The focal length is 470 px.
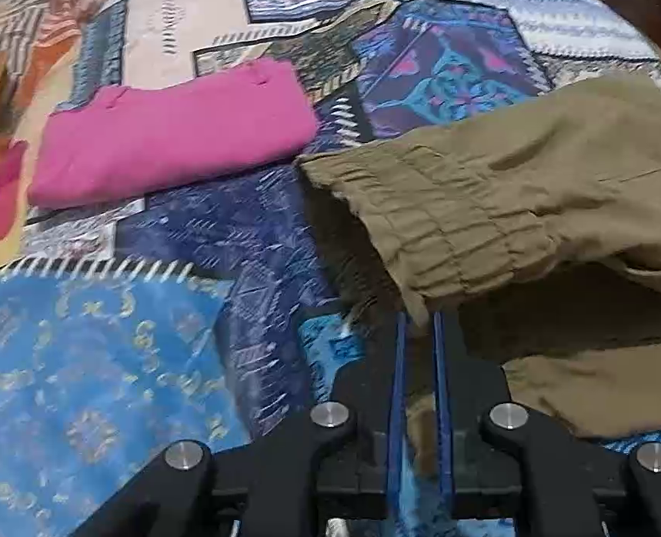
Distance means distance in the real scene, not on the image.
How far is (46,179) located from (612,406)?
1.302 ft

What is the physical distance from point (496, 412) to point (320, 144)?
27.7cm

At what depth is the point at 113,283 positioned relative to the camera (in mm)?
266

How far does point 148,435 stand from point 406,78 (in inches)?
12.81

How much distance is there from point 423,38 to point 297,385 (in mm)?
325

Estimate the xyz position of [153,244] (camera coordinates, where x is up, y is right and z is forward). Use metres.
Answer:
(0.012, -0.112, 0.283)

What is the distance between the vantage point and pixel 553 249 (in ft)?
0.42

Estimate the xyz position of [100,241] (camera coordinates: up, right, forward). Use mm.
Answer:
(12, -146, 272)

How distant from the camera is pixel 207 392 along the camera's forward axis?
24.4cm

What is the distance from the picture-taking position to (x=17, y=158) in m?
0.40

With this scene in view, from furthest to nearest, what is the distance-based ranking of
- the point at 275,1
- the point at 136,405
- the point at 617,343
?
the point at 275,1, the point at 136,405, the point at 617,343

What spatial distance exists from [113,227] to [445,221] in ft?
0.74

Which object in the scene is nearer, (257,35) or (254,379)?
(254,379)

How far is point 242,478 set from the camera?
72 millimetres

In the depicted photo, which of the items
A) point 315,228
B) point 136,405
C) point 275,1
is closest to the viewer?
point 136,405

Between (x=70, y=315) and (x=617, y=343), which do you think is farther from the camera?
(x=70, y=315)

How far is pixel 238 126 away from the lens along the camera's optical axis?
0.37 m

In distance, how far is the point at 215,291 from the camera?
288 mm

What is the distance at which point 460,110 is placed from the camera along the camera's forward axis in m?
0.36

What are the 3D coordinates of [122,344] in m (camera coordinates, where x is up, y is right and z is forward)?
(-0.046, -0.120, 0.252)

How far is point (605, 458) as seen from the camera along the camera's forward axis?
0.209 ft

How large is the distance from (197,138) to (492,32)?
11.91 inches

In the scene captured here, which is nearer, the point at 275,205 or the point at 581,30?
the point at 275,205
